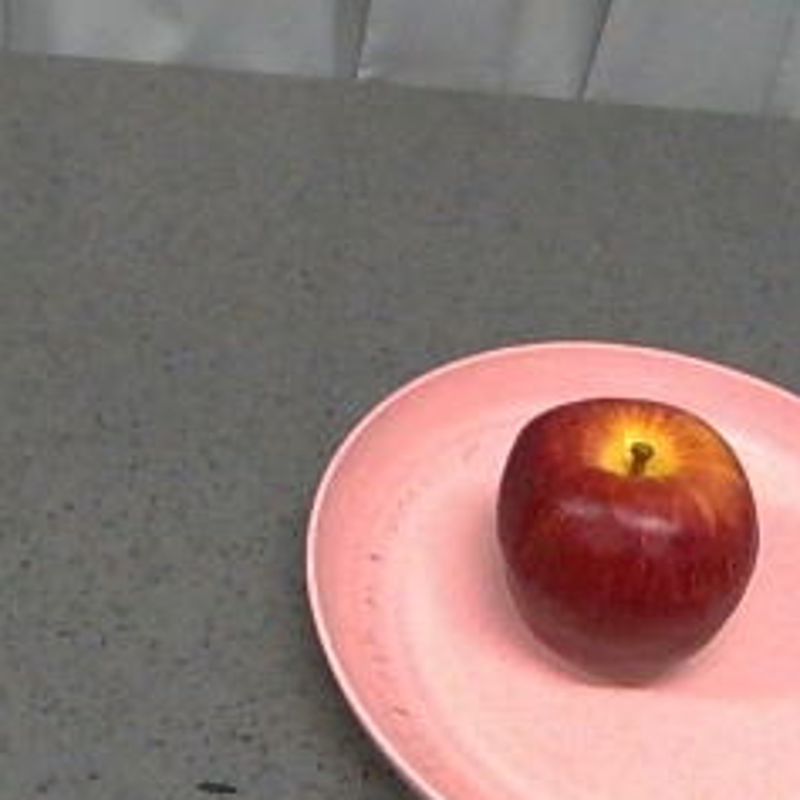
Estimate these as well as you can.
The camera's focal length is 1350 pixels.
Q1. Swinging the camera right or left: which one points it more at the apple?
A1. right

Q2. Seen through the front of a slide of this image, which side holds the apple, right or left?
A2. right

